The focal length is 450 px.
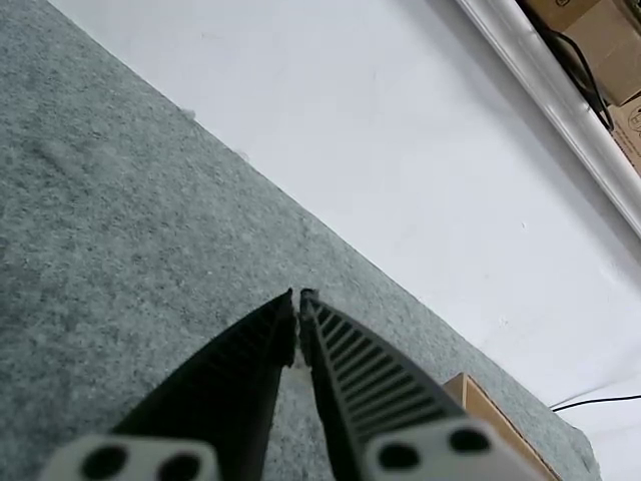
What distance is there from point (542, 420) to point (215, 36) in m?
0.613

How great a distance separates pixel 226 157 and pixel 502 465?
1.266ft

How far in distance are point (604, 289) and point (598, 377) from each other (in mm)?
168

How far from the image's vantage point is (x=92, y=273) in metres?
0.233

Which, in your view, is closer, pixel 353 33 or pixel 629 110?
pixel 353 33

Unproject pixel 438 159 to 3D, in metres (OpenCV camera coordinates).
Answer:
(0.116, -0.081, 0.447)

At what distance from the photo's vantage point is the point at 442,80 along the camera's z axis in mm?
404

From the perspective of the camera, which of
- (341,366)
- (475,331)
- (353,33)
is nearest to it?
(341,366)

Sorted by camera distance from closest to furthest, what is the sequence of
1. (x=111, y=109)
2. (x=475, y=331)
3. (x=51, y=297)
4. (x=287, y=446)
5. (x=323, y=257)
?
(x=51, y=297), (x=287, y=446), (x=111, y=109), (x=323, y=257), (x=475, y=331)

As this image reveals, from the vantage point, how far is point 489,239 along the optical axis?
50.2 centimetres

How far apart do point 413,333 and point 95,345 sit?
13.40 inches

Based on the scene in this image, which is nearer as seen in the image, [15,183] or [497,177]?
[15,183]

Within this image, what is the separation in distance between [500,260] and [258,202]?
28.8 cm

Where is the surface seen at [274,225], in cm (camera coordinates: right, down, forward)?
(-4.1, -1.4, 40.6)

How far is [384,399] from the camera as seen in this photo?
0.091m

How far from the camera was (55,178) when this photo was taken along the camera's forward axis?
0.255 m

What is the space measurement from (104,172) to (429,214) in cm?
32.0

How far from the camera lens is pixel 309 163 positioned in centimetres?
44.9

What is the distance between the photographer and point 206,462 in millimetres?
72

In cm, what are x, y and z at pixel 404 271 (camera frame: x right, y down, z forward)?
(9.7, 3.4, 52.6)

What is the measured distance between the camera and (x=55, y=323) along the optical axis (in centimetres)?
20.3

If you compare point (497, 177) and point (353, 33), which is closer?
point (353, 33)

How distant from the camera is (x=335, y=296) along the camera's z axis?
40.7cm
